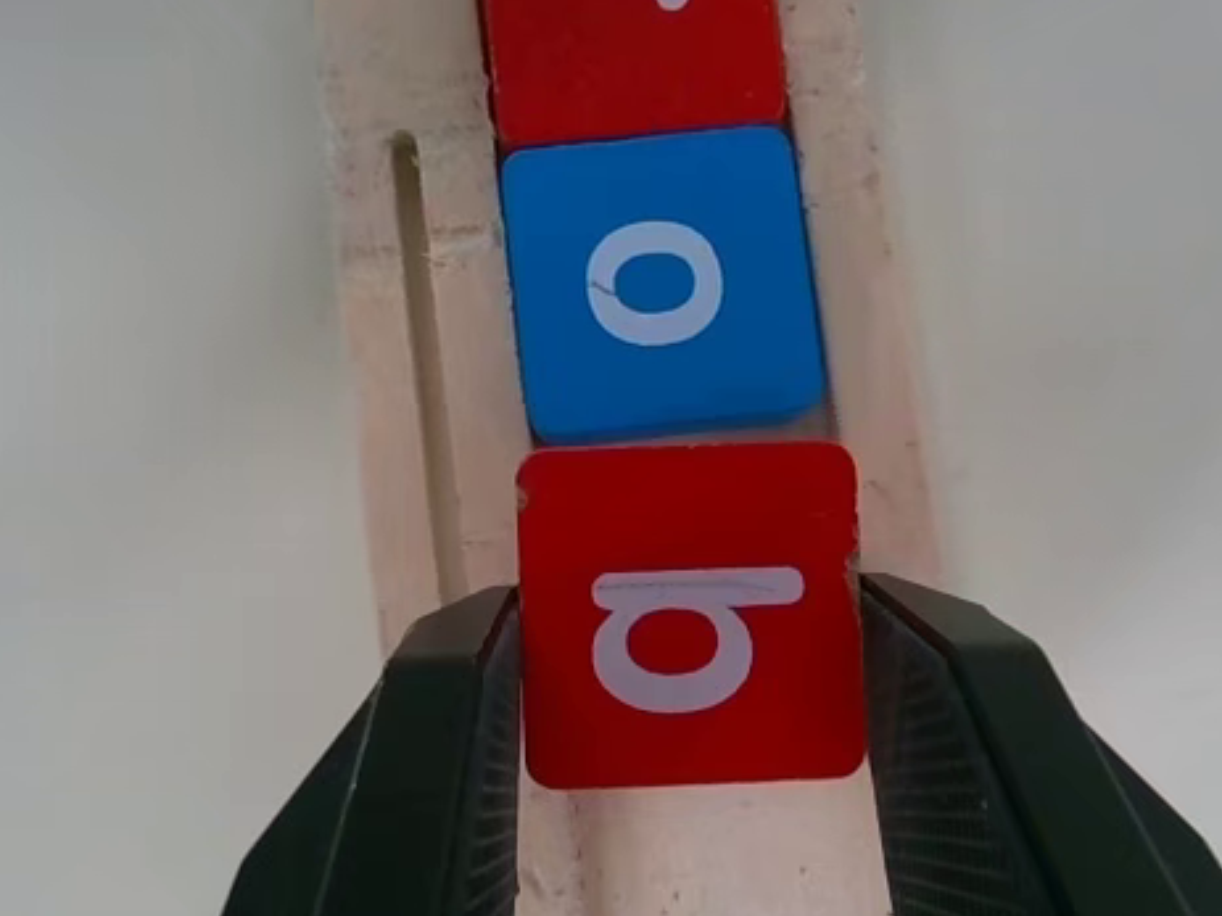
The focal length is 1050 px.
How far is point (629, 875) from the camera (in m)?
0.110
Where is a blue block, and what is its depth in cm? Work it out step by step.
Location: (661, 260)
Endpoints: (516, 301), (809, 268)
Size in pixels = sqrt((809 - 516)**2 + (301 - 268)**2) = 295 px
Physical size ~ 3.1 cm
Depth = focal length * physical size / size in pixels = 1050 * 3.1 / 295 = 11.0 cm
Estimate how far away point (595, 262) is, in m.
0.106
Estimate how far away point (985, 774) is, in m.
0.067
